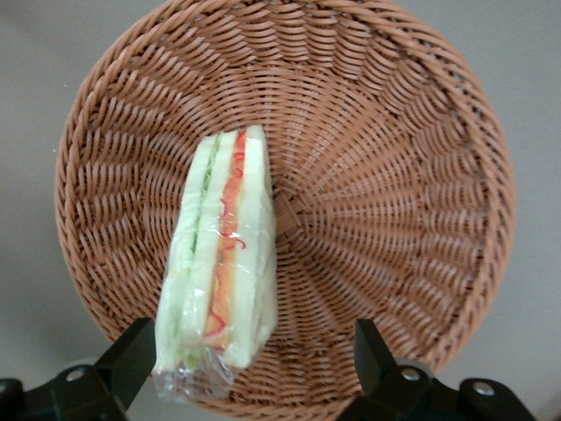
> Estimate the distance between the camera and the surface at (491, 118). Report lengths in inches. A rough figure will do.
7 inches
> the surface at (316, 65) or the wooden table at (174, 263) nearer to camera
wooden table not found
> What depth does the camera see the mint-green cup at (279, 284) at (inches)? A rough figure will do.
not in this picture
